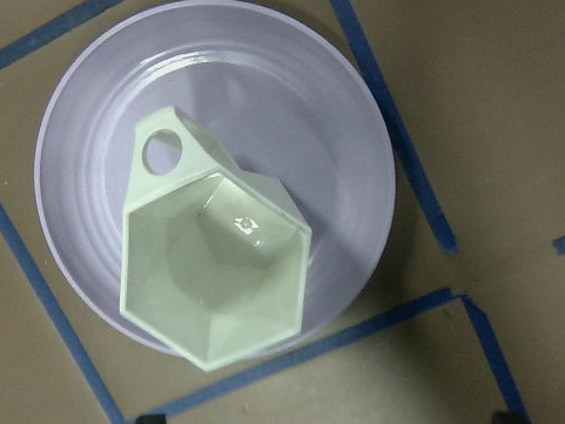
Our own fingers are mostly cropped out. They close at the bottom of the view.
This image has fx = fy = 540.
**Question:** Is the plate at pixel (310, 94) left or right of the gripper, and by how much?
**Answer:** Estimate: 0.1 cm left.

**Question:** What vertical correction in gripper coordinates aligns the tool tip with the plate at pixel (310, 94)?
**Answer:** You'd move 11.4 cm up.

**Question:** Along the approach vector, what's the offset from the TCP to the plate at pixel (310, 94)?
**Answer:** Something like 15.1 cm.

